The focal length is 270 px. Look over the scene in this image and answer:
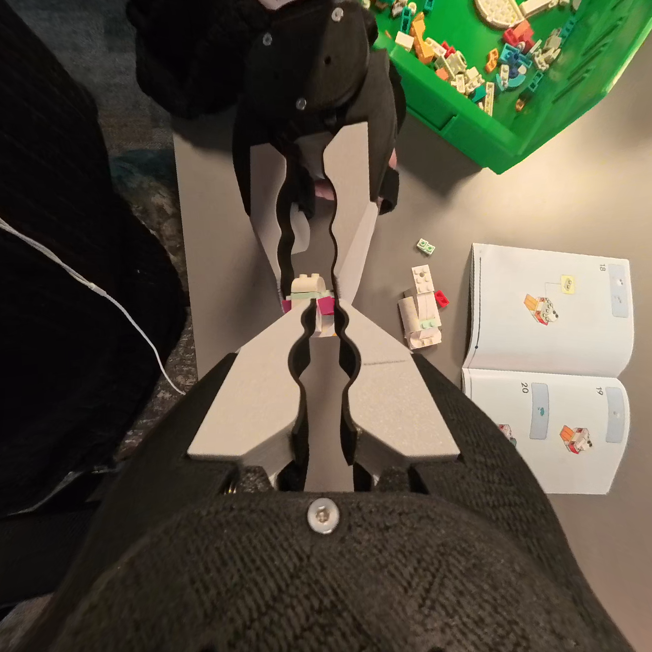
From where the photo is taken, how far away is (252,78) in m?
0.154

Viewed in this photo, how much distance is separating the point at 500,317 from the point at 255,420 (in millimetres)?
271

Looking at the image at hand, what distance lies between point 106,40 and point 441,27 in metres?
1.256

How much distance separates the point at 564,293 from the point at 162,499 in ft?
1.169

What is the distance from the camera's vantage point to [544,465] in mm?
277

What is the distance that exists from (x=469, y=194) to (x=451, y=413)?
0.271 meters

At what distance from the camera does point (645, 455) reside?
294mm

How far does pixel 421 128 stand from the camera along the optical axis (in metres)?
0.264

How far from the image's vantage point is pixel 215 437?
68mm

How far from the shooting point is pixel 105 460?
0.335 meters

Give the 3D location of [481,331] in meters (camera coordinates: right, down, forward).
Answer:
(0.149, 0.005, 0.263)

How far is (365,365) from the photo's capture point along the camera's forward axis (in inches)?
3.58

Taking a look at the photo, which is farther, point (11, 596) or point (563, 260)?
point (11, 596)

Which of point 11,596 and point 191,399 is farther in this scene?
point 11,596

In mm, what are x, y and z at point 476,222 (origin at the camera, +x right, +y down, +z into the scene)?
(149, -103, 272)

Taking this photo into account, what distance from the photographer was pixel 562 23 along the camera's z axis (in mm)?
271

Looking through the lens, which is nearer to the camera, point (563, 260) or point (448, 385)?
point (448, 385)
